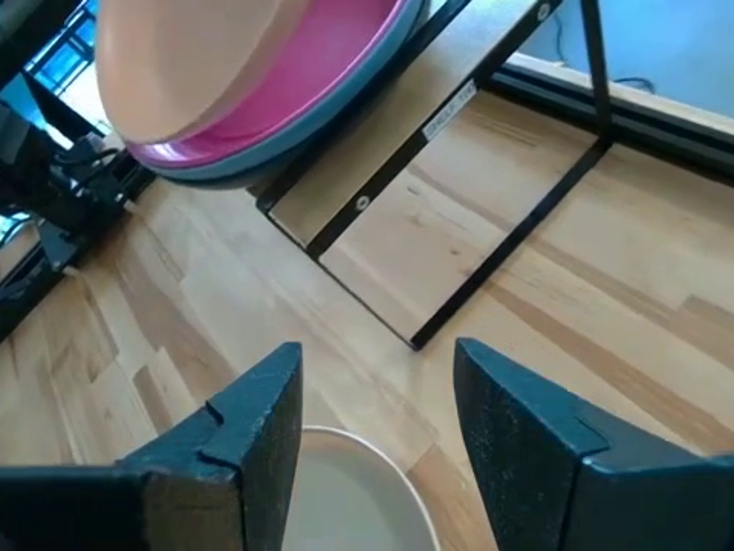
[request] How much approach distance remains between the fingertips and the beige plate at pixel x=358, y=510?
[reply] 149 mm from the fingertips.
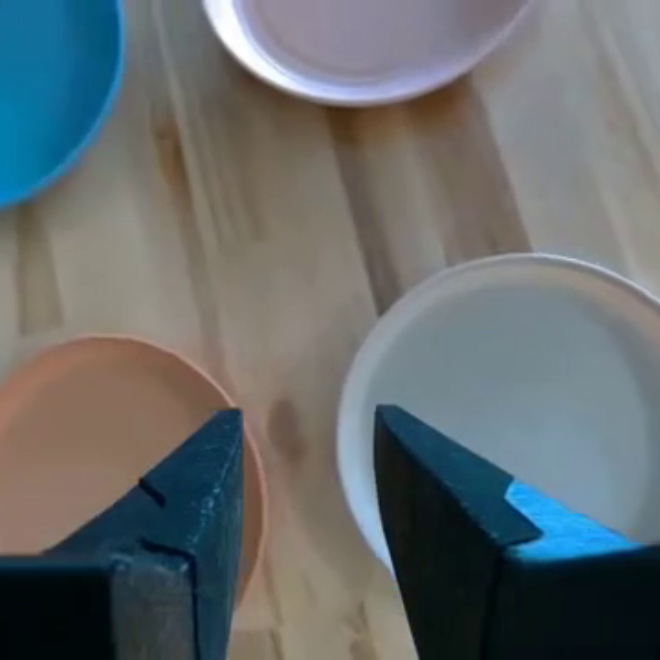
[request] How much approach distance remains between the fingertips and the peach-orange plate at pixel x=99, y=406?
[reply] 216 mm from the fingertips.
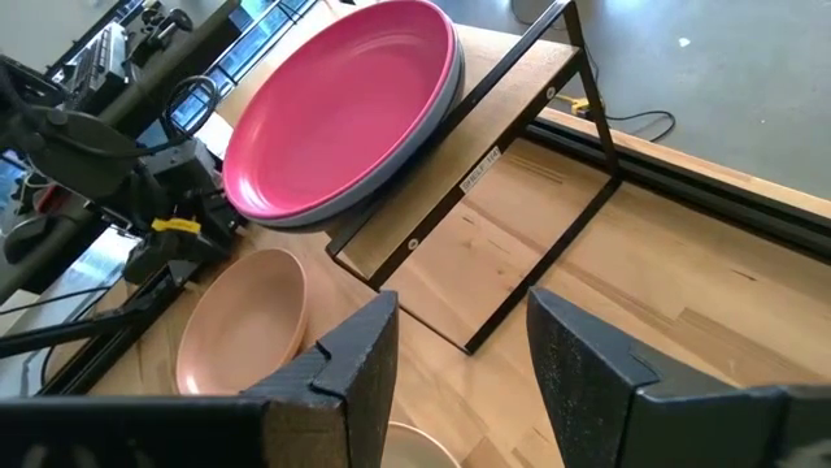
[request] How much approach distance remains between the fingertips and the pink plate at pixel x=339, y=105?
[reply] 252 mm from the fingertips.
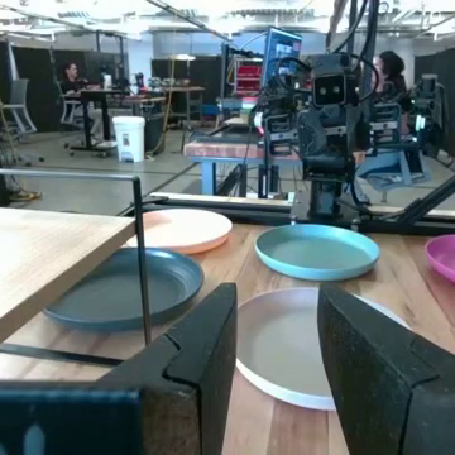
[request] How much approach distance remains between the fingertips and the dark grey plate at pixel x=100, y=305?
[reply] 333 mm from the fingertips.
